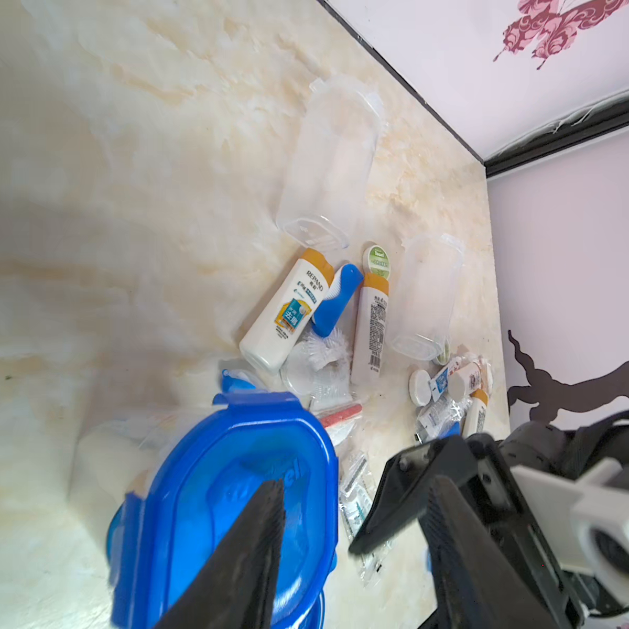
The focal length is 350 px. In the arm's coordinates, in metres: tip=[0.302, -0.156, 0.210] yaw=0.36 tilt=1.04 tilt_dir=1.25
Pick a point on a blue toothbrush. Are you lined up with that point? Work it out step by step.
Blue toothbrush: pixel (338, 297)
Going straight down, the gripper lands at: (244, 474)
Gap right in the image ≈ 0.178 m
Gap up in the image ≈ 0.126 m
Image right, in the arm's axes = (cos(yaw), sin(yaw)) = (cos(0.36), sin(0.36)) = (0.936, 0.352)
Image up, in the arm's axes = (-sin(yaw), cos(yaw)) = (-0.352, 0.936)
Move = gap right · image right + gap up · image up = 0.178 · (0.936, 0.352) + 0.126 · (-0.352, 0.936) = (0.122, 0.181) m
Target = tip + move = (0.302, -0.156) + (0.122, 0.181) = (0.424, 0.025) m
Length of the move = √(0.122² + 0.181²) = 0.218 m
Lined up (within 0.02 m)? 0.218 ≥ 0.02, so no
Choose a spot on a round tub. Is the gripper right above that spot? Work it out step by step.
Round tub: pixel (378, 258)
Going straight down, the gripper lands at: (244, 474)
Gap right in the image ≈ 0.249 m
Gap up in the image ≈ 0.190 m
Image right, in the arm's axes = (cos(yaw), sin(yaw)) = (cos(0.36), sin(0.36)) = (0.936, 0.352)
Image up, in the arm's axes = (-sin(yaw), cos(yaw)) = (-0.352, 0.936)
Move = gap right · image right + gap up · image up = 0.249 · (0.936, 0.352) + 0.190 · (-0.352, 0.936) = (0.166, 0.265) m
Target = tip + move = (0.302, -0.156) + (0.166, 0.265) = (0.468, 0.109) m
Length of the move = √(0.166² + 0.265²) = 0.313 m
Lined up (within 0.02 m)? 0.313 ≥ 0.02, so no
